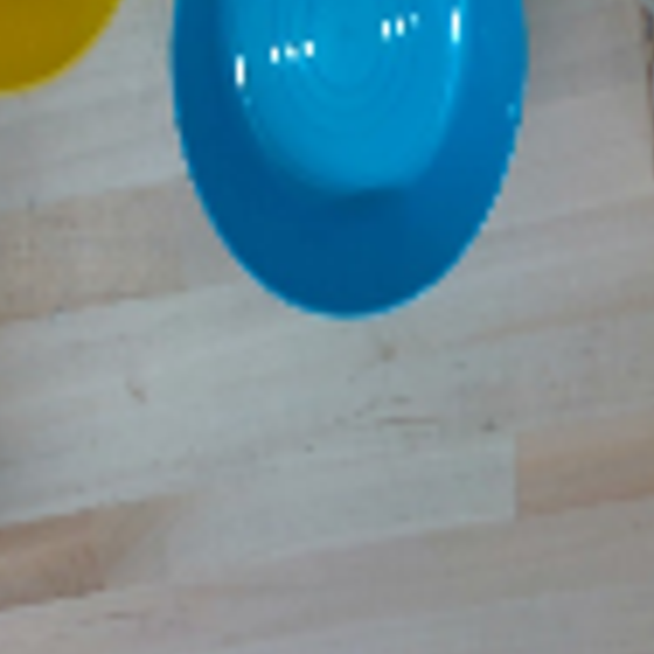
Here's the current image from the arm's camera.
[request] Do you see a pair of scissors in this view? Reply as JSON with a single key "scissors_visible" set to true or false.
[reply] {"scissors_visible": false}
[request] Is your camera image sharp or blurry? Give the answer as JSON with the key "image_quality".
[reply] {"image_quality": "blurry"}
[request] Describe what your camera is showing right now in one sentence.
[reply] A shiny blue dish, cut off by the top of the frame, sits on a pale wooden surface with part of a yellow object in the upper left corner.
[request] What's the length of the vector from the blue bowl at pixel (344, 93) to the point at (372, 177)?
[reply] Around 2.6 cm, point to point.
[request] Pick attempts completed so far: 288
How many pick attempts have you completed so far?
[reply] I have completed 288 pick attempts so far.
